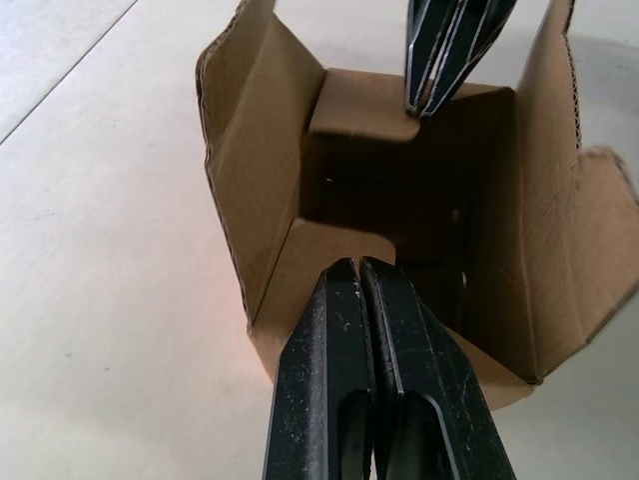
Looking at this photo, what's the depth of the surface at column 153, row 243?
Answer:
166 millimetres.
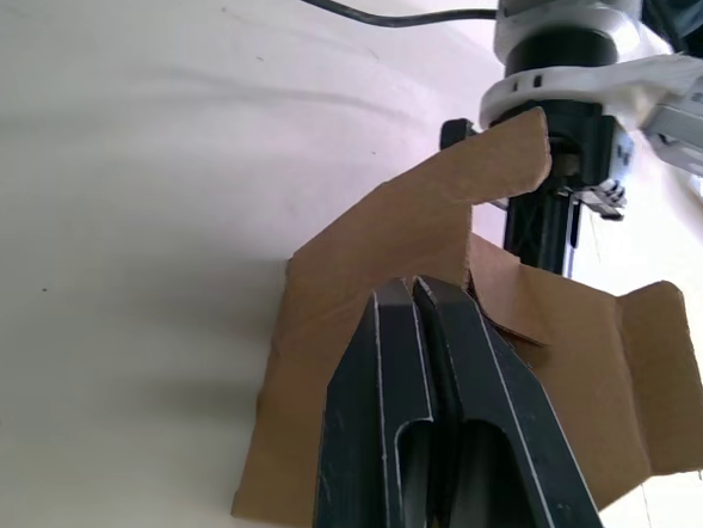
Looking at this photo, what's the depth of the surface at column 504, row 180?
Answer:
110 millimetres.
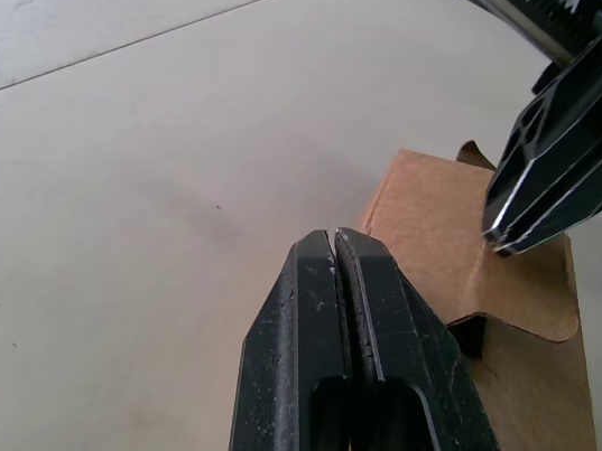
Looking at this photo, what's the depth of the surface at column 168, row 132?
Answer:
208 millimetres.
